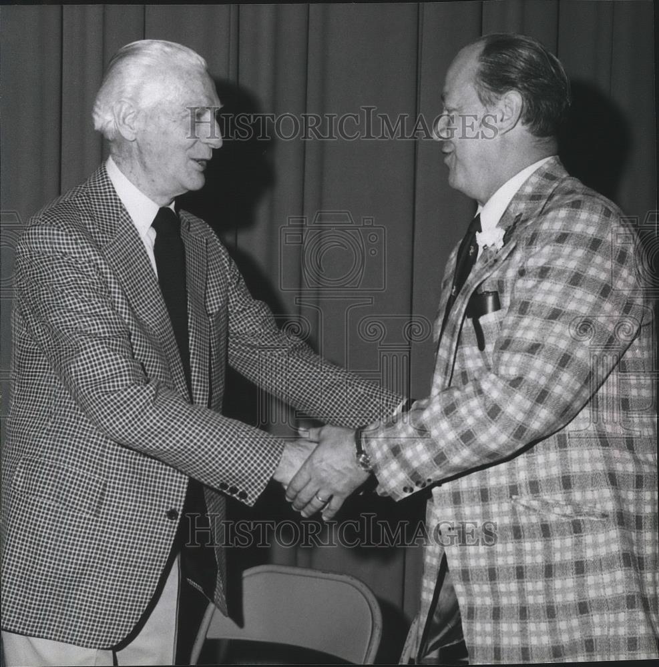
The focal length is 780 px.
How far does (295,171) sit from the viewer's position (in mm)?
2287

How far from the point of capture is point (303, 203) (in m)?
2.31

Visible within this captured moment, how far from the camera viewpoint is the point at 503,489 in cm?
147

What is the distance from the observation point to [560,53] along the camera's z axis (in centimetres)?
236

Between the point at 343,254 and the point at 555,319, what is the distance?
1.03 m

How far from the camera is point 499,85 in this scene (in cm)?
163

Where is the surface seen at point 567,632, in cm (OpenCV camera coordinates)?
(44, 55, 143)

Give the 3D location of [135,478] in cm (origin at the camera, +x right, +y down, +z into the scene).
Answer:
(-39, 29, 157)

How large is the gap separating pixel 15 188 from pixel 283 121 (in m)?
0.78

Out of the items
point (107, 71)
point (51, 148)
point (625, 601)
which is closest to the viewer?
point (625, 601)

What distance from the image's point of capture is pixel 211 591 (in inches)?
67.5

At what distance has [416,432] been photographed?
4.95ft

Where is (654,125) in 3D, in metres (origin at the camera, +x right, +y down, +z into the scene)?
(1.01, -0.65, 2.42)

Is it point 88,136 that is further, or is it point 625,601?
point 88,136

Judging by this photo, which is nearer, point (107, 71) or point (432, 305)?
point (107, 71)

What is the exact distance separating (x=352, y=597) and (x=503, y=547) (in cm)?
36

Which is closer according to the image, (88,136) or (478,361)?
(478,361)

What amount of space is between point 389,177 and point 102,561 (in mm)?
1356

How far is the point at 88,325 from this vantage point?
4.98 feet

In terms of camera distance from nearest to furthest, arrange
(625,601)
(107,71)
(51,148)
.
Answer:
(625,601)
(107,71)
(51,148)

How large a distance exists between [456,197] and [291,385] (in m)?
0.79

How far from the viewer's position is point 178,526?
1.60 meters

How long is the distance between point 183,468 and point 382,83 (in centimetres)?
131
